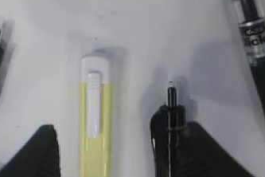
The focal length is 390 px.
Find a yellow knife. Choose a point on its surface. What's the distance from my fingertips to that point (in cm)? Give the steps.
Where the fingertips would meet: at (115, 134), depth ≈ 12.1 cm
Yellow knife: at (96, 171), depth ≈ 18.1 cm
Ahead = object depth - fingertip depth = 18.1 - 12.1 = 6.0 cm
Right of the fingertips ≈ -0.9 cm
Down from the fingertips ≈ 2.9 cm
Total distance = √(ahead² + right² + down²) = √(6.0² + (-0.9)² + 2.9²) = 6.7 cm
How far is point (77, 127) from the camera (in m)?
0.189
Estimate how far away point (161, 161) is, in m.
0.177
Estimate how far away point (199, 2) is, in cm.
17.2
